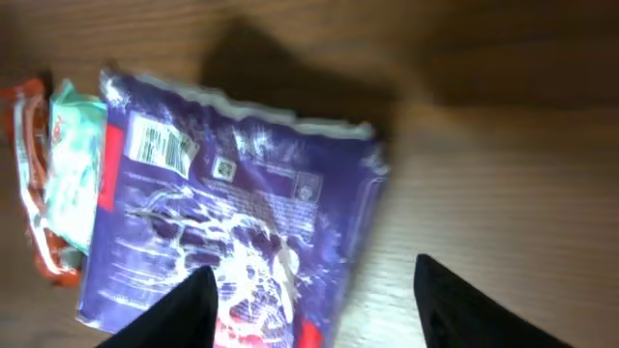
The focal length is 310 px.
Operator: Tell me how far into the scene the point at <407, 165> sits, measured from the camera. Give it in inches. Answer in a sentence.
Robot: The point at <407, 165> sits 6.4 inches from the camera.
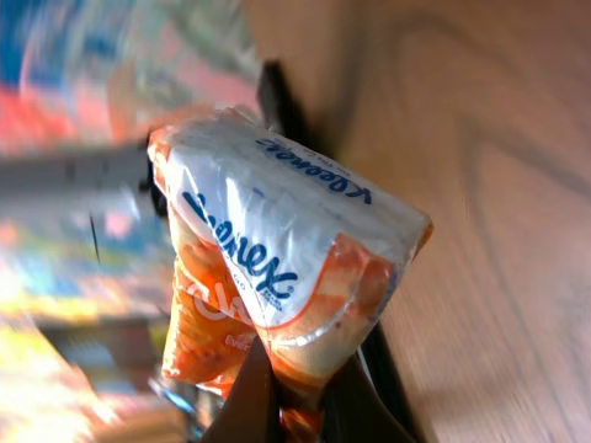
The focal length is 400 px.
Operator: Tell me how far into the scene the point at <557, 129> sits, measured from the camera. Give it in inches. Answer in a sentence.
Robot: The point at <557, 129> sits 6.8 inches from the camera.
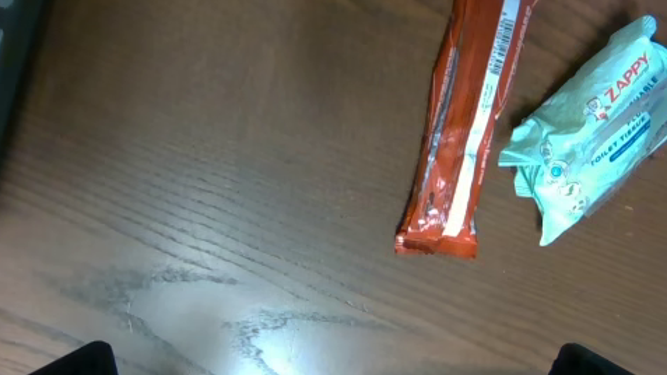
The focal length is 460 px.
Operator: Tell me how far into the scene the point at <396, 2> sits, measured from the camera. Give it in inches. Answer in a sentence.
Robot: The point at <396, 2> sits 10.7 inches from the camera.
